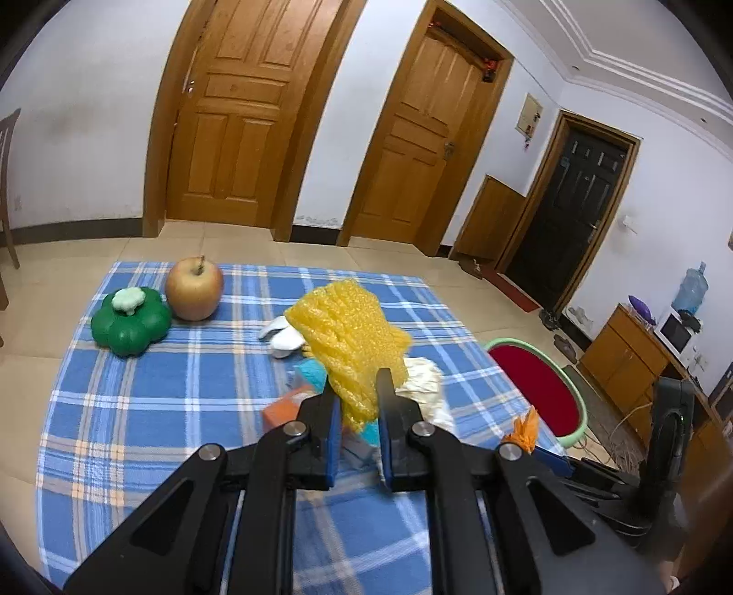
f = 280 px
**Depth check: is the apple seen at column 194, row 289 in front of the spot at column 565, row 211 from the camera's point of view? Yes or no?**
Yes

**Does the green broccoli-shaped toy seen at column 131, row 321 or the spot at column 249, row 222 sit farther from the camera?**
The spot at column 249, row 222

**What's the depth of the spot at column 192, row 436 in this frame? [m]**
~0.170 m

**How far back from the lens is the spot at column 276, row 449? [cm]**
~6.5 cm

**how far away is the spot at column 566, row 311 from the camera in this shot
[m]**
~2.154 m

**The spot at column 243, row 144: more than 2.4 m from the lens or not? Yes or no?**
No

